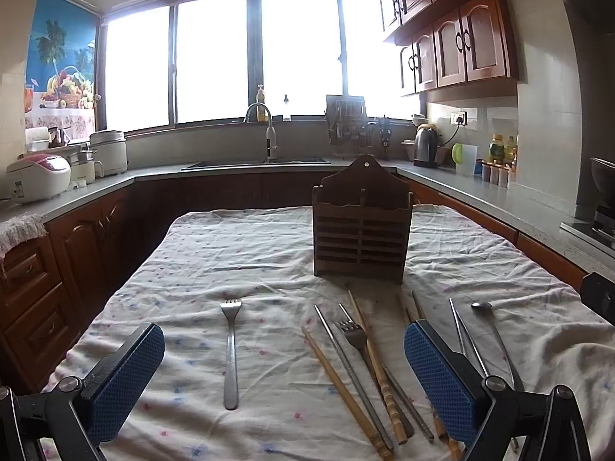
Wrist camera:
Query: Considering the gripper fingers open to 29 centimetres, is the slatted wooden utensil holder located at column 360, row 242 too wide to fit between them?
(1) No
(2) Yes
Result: (1)
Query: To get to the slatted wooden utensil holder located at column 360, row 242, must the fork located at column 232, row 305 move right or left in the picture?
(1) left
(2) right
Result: (2)
